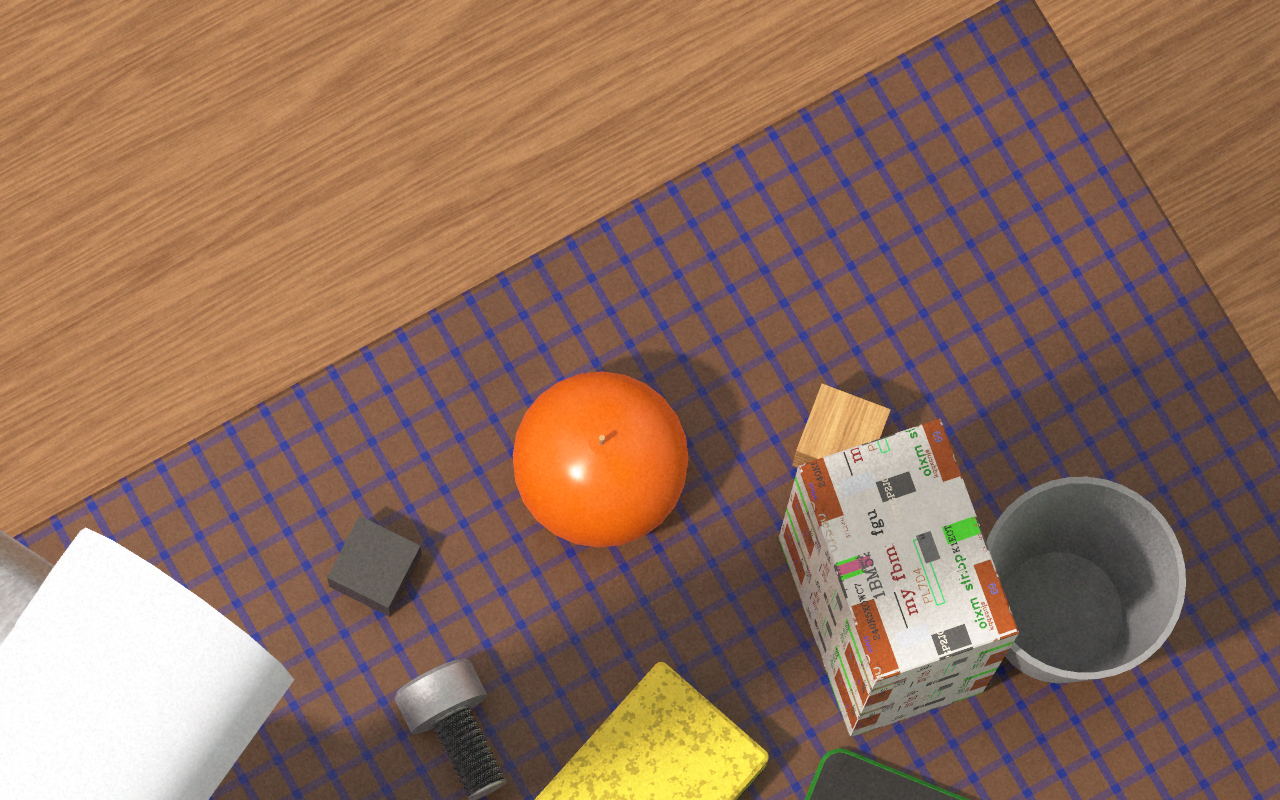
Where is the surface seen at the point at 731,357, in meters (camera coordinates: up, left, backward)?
(0.020, -0.042, -2.101)

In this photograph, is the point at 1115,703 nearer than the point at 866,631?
No

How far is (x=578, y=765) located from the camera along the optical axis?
79.89 inches

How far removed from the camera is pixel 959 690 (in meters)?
2.032

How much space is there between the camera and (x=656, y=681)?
2.038 metres

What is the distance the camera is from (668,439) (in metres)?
2.030

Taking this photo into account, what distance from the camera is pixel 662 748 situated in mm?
2032

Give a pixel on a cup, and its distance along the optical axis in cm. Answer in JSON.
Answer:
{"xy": [1086, 578], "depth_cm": 207.8}

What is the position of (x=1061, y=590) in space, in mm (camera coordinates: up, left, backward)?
(-87, -192, -2077)

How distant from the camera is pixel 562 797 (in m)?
2.026

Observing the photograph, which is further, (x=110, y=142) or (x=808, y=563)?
(x=110, y=142)

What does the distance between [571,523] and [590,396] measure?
0.057 meters

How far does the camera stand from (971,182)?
2122 mm

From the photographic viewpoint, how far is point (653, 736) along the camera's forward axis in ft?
6.670

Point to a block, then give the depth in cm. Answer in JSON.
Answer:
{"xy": [374, 566], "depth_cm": 205.2}

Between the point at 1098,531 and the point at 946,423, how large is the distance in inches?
3.77

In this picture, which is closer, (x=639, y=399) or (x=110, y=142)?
(x=639, y=399)

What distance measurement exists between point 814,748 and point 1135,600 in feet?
0.524

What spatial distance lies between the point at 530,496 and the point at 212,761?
80.4 centimetres
